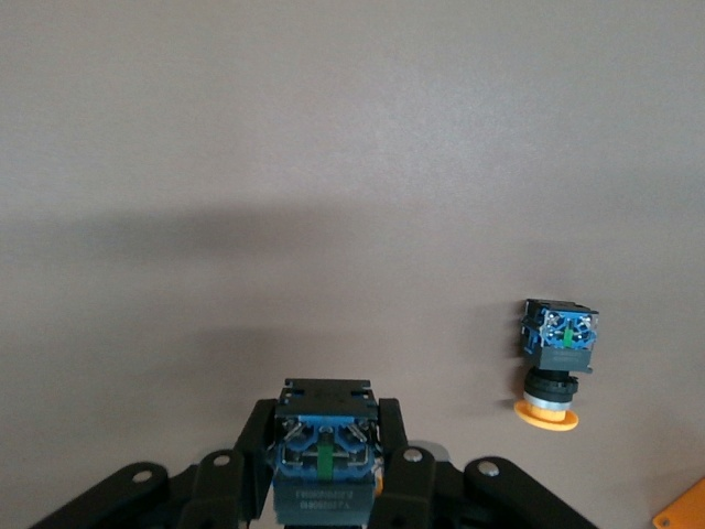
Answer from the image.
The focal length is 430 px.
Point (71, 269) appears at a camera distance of 26.0 cm.
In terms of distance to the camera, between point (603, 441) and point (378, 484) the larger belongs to point (603, 441).
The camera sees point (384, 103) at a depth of 25.0 cm.
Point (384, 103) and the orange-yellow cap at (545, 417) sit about 21.7 cm from each other.
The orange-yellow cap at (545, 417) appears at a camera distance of 26.6 cm.
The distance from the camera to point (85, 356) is 27.1 cm.
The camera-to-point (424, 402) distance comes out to 28.7 cm.
